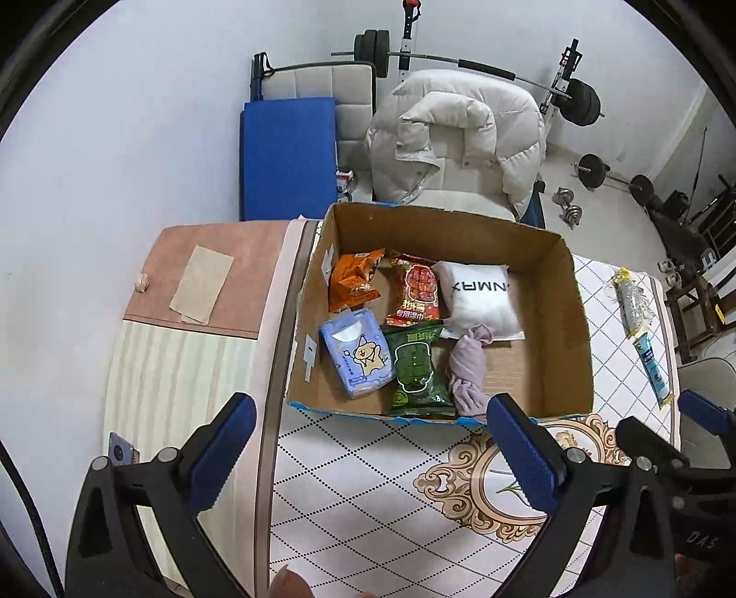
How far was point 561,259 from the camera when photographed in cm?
32.7

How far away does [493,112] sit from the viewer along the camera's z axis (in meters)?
0.620

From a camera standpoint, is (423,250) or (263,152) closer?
(423,250)

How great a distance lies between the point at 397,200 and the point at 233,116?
1.956ft

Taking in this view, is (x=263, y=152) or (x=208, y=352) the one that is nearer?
(x=208, y=352)

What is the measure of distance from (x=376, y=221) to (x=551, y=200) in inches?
68.40

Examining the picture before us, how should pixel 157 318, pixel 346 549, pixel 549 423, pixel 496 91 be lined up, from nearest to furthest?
pixel 346 549, pixel 549 423, pixel 157 318, pixel 496 91

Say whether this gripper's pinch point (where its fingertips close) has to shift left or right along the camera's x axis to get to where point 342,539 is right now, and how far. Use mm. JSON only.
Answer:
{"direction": "left", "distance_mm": 37}

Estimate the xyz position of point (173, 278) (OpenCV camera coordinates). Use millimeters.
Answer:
(-363, -61, 424)

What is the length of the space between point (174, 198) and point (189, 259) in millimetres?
213

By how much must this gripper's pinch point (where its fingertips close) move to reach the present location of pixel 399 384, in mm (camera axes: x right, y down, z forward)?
(33, 47, 178)

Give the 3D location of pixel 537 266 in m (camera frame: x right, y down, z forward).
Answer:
(0.266, -0.073, 0.392)

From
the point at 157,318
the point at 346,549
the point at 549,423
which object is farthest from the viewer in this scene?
the point at 157,318

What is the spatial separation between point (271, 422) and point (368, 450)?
132 millimetres

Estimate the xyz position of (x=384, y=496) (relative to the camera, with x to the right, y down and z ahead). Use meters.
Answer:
(0.017, 0.234, 0.303)

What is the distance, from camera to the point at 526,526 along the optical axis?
271 mm

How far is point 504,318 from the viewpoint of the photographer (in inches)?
13.33

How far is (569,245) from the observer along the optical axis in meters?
1.336

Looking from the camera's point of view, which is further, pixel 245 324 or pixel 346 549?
pixel 245 324

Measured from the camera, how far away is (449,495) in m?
0.300

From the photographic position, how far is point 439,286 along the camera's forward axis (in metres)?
0.390

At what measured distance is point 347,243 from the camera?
1.327 ft

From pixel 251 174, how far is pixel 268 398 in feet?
2.285

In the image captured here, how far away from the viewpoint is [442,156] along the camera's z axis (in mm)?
777

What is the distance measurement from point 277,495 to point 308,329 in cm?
22.9

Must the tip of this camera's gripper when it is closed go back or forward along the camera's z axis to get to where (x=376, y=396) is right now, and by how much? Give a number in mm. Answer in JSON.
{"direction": "forward", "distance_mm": 213}

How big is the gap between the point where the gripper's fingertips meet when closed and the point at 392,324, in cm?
22.4
